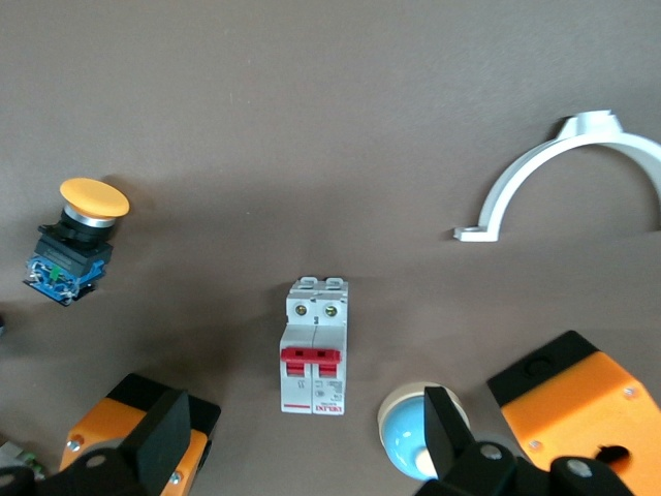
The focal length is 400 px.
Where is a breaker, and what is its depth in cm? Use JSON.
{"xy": [313, 343], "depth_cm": 21.8}
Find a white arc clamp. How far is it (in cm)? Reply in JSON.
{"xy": [589, 128], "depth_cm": 22.8}
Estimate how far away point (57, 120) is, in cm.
25.8
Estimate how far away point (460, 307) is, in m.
0.27
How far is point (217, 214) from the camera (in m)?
0.27
